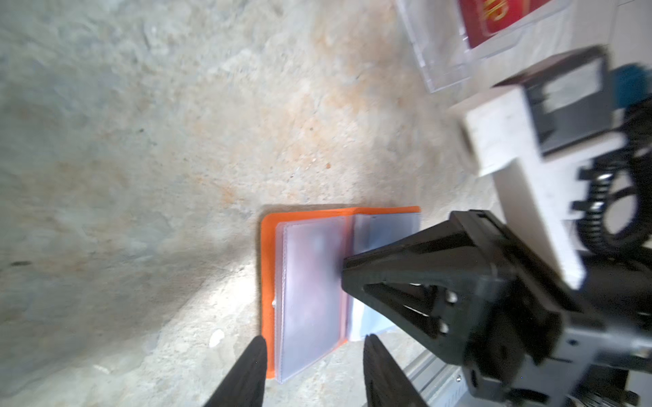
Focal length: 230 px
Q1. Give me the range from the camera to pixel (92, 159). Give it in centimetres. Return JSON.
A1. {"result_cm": 8.8}

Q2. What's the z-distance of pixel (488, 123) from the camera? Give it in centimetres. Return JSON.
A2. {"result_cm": 9.3}

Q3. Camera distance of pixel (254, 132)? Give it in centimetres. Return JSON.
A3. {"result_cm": 12.2}

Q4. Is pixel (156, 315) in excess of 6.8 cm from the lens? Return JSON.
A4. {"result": true}

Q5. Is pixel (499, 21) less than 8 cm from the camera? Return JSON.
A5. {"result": false}

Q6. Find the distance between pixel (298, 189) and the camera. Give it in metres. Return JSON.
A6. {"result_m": 0.143}

